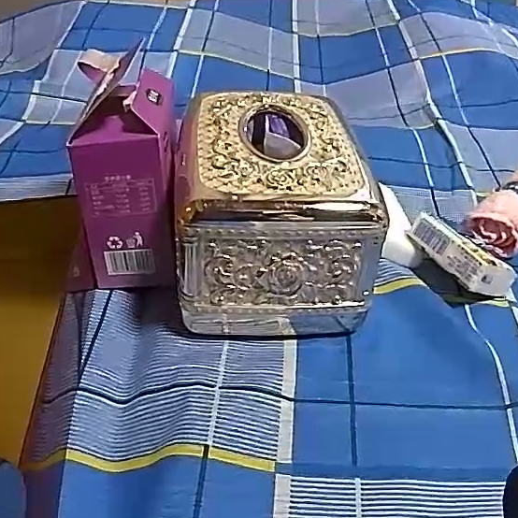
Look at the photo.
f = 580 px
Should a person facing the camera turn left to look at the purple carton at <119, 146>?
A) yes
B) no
B) no
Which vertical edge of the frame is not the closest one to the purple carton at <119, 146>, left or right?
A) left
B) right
B) right
